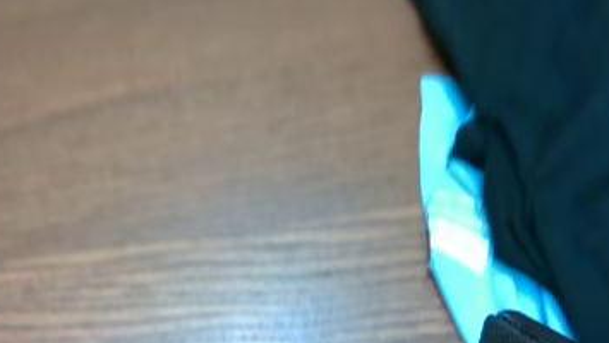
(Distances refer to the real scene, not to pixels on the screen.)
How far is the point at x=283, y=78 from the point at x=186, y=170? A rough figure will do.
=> 4 in
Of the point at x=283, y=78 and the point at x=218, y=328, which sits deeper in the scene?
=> the point at x=283, y=78
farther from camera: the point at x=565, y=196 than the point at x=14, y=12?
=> no
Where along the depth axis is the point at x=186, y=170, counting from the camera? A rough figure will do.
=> 14 in
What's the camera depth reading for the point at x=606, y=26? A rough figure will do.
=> 14 in
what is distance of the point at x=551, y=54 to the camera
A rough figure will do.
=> 14 in
